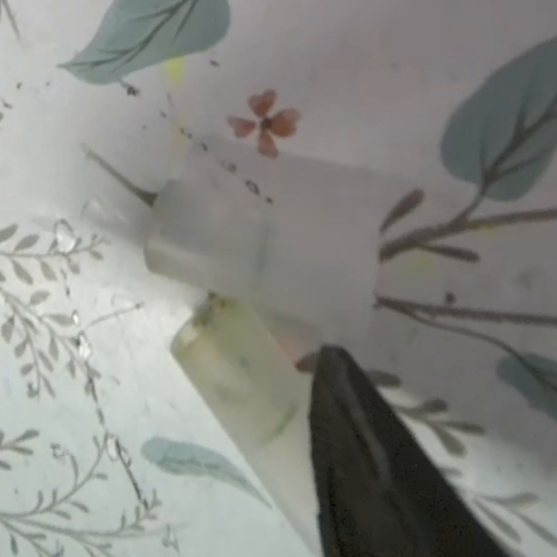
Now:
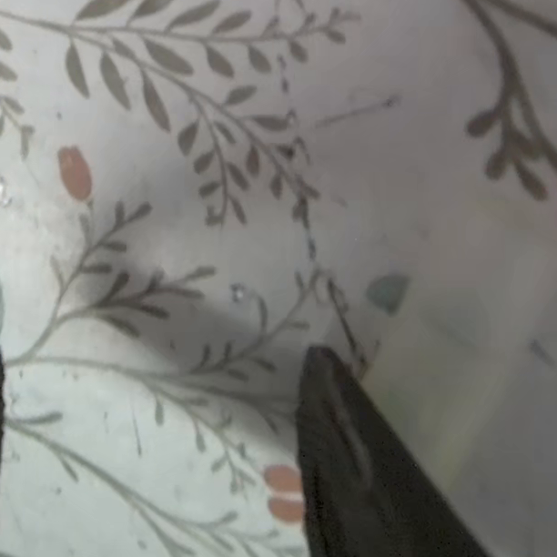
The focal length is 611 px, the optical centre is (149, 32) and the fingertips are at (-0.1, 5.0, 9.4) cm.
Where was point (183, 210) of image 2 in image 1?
[11, 385]
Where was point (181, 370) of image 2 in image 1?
[24, 512]
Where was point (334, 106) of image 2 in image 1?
[102, 307]
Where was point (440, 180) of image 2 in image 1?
[179, 365]
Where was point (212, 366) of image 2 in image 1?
[45, 508]
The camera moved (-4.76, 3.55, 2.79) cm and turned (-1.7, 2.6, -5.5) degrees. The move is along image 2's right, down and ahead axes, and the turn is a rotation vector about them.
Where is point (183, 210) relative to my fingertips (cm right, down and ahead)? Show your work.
Match in image 1: (11, 385)
Lens distortion: small
With the camera's turn undone = (11, 385) rotated by (1.7, -2.6, 5.5) degrees = (-48, 349)
Parallax in x = -48 - 183 = -231 px
Pixels from centre = -48 - 149 = -197 px
Depth = (focal length · move right - pixels from centre · move ahead) / parallax = (611 · (-4.76) - (-197) · 2.79) / (-231) = (-2908.36 - (-549.63)) / (-231) = -2358.73 / (-231) = 10.2 cm
Right of the camera ≈ 0.6 cm
Down from the camera ≈ 2.8 cm
Offset = (right, down, depth) - fingertips = (0.6, 2.8, 10.2) - (-0.1, 5.0, 9.4) = (0.7, -2.2, 0.8) cm
Would the fingertips close on that exact spot? no
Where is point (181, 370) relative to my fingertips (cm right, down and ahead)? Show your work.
Match in image 1: (24, 512)
Lens distortion: small
With the camera's turn undone = (24, 512) rotated by (1.7, -2.6, 5.5) degrees = (-46, 474)
Parallax in x = -46 - 181 = -227 px
Pixels from centre = -46 - 149 = -195 px
Depth = (focal length · move right - pixels from centre · move ahead) / parallax = (611 · (-4.76) - (-195) · 2.79) / (-227) = (-2908.36 - (-544.05)) / (-227) = -2364.31 / (-227) = 10.4 cm
Right of the camera ≈ 0.5 cm
Down from the camera ≈ 5.4 cm
Offset = (right, down, depth) - fingertips = (0.5, 5.4, 10.4) - (-0.1, 5.0, 9.4) = (0.6, 0.4, 1.0) cm
Would the fingertips close on that exact spot? maybe
